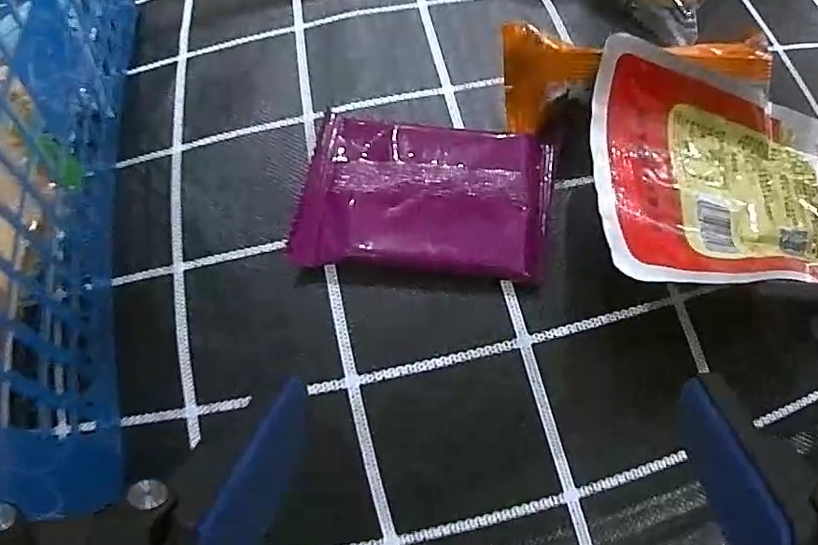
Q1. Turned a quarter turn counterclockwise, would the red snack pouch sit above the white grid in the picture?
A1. Yes.

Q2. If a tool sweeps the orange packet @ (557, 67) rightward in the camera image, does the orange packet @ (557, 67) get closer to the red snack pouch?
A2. Yes.

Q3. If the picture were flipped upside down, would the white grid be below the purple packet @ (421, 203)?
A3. No.

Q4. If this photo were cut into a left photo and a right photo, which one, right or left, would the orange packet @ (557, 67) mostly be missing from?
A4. Left.

